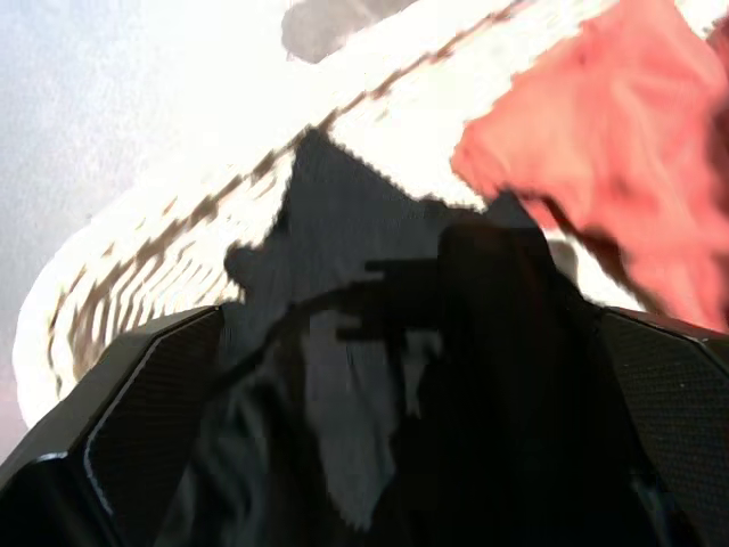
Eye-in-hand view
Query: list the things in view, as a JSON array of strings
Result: ["black cloth", "coral-red cloth", "white woven basket-like container", "gripper fingers", "pale grey surface", "grey patch"]
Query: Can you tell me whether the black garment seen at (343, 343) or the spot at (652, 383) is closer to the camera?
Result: the spot at (652, 383)
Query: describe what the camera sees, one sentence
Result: A gripper is over a crumpled black cloth, with a coral-red cloth and a white woven basket-like container behind it on a pale grey surface.
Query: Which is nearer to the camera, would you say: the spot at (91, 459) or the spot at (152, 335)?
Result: the spot at (91, 459)
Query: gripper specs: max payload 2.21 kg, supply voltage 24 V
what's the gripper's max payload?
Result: 2.21 kg
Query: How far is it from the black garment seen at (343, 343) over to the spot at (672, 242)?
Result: approximately 11.7 cm
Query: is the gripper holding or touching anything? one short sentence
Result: Black cloth is between the gripper's fingers, but it's not clear if they've closed on it.
